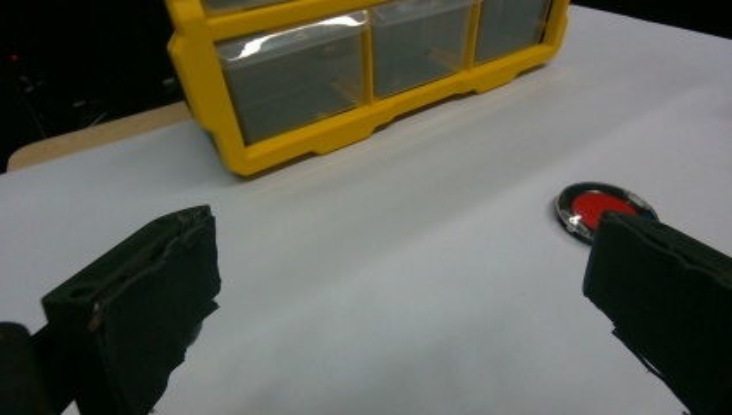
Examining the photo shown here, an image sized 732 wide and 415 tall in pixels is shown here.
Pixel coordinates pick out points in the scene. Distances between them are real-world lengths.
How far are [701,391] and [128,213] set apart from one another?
0.32 meters

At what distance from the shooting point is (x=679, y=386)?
6.9 cm

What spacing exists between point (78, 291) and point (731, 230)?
13.40 inches

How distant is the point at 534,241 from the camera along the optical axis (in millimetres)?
245

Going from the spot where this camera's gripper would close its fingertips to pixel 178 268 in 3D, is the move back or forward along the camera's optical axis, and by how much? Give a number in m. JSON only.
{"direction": "back", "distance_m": 0.040}

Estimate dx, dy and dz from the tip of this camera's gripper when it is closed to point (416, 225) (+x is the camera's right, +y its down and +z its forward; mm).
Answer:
(26, 5, 147)

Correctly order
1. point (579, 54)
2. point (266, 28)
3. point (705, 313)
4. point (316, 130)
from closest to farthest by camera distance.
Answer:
point (705, 313), point (266, 28), point (316, 130), point (579, 54)

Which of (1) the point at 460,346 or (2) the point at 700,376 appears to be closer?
(2) the point at 700,376

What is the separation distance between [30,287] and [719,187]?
48.0cm

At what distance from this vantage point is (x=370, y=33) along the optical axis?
0.30 metres

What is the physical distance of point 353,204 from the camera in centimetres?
27.9

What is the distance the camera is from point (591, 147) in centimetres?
31.9

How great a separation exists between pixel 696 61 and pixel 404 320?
0.48 meters

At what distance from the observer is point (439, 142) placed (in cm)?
33.4

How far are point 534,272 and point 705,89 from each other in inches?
13.23

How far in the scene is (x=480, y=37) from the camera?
369 mm

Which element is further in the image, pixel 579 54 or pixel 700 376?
pixel 579 54

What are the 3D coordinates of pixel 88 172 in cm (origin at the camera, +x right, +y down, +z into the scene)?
(-24.2, -3.1, 32.4)

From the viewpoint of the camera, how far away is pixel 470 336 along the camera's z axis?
19.9cm

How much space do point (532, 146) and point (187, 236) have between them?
0.31 m

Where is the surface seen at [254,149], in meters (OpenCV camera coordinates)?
(-0.088, -0.046, 0.295)

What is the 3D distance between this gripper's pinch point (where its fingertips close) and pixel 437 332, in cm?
11.0

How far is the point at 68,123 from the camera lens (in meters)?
1.54

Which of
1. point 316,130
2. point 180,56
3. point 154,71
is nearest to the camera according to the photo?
point 180,56

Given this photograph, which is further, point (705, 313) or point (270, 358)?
point (270, 358)

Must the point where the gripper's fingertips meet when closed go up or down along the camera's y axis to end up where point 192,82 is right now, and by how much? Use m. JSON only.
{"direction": "up", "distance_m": 0.087}

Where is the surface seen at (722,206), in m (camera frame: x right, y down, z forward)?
(0.250, -0.001, 0.262)
